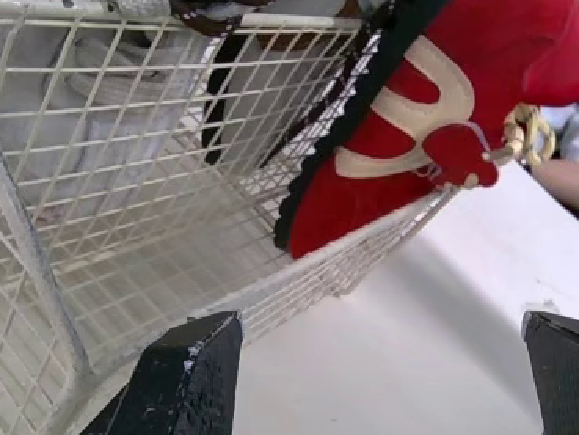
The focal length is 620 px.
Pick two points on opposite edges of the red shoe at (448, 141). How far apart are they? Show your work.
Actual span ≈ 5.7 cm
Edges: (384, 76), (491, 184)
Span in the image = sqrt((491 - 384)^2 + (184 - 76)^2) = 152 px
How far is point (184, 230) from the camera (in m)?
0.329
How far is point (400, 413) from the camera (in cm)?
34.1
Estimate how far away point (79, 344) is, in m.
0.110
